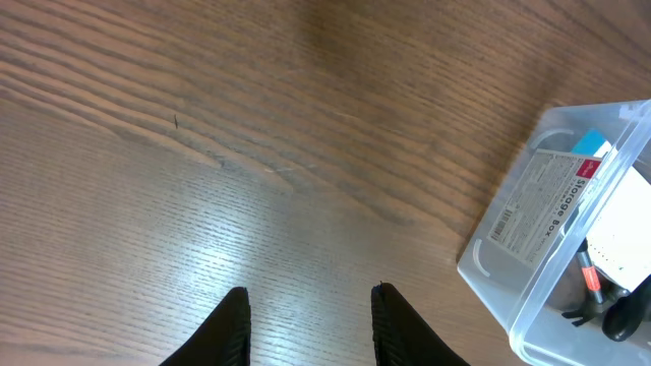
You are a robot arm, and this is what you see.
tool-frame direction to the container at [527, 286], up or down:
down
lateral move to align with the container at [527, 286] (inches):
right by 5
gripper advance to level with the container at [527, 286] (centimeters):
9
